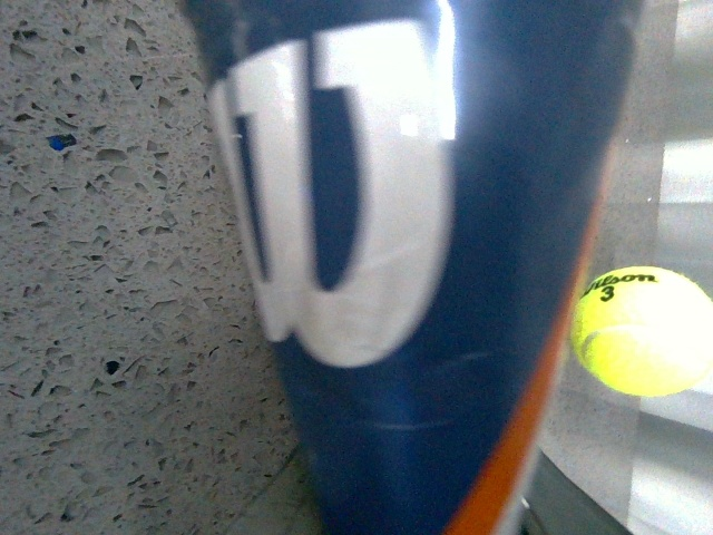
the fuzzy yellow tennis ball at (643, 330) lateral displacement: 5.1 inches right
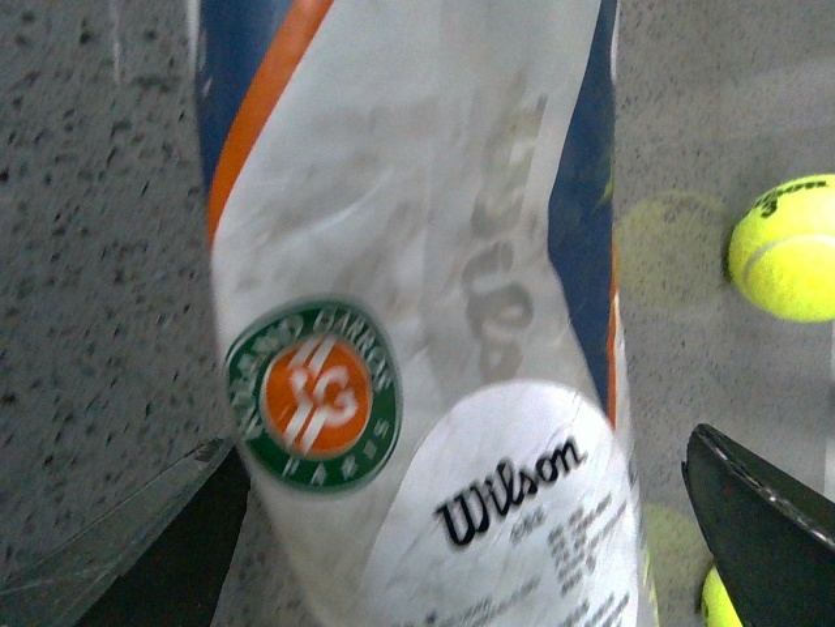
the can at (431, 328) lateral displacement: 0.2 inches left
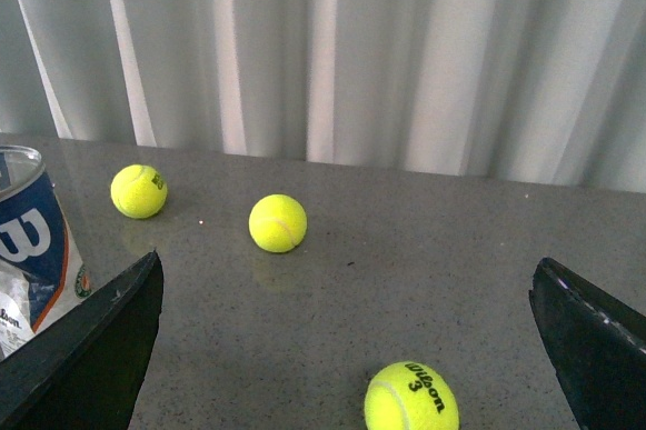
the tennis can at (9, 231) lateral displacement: 7.3 inches left
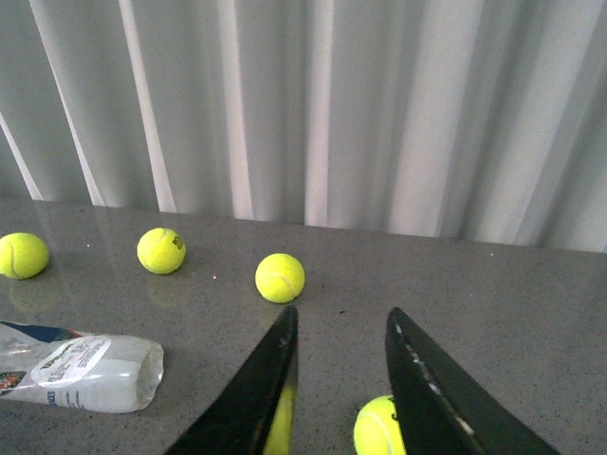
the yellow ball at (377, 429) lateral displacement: 2.1 inches right
